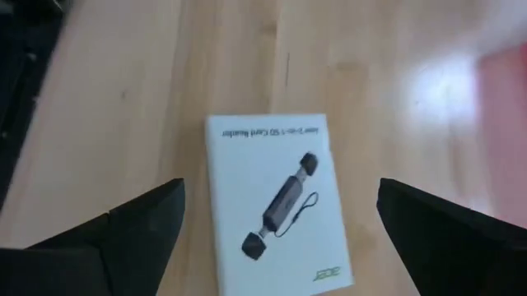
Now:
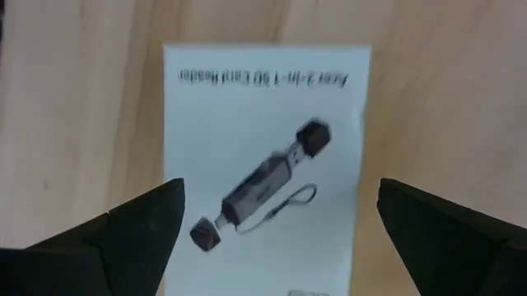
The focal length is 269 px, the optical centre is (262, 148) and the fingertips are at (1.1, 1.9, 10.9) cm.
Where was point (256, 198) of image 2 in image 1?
[285, 208]
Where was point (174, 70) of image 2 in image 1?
[218, 130]
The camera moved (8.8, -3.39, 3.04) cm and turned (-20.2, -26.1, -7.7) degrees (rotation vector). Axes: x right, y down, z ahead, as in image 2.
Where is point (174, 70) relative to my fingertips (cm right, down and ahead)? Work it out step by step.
In image 1: (218, 130)
Lens distortion: small
Without the rotation = (218, 130) rotated by (20.2, 26.1, 7.7) degrees = (357, 26)
Disparity in x = 357 - 174 = 183 px
Pixels from centre = 357 - 262 = 95 px
Depth = (focal length * move right - pixels from centre * move ahead) / disparity = (269 * 8.8 - 95 * 3.04) / 183 = (2367.2 - 288.8) / 183 = 2078.4 / 183 = 11.4 cm
Right of the camera = (x - centre x) * depth / focal length = (174 - 262) * 11.4 / 269 = -3.7 cm
Down from the camera = (y - centre y) * depth / focal length = (70 - 148) * 11.4 / 269 = -3.3 cm
Offset = (right, down, depth) - fingertips = (-3.7, -3.3, 11.4) - (1.1, 1.9, 10.9) = (-4.8, -5.2, 0.5) cm
Would the fingertips close on that exact spot? no
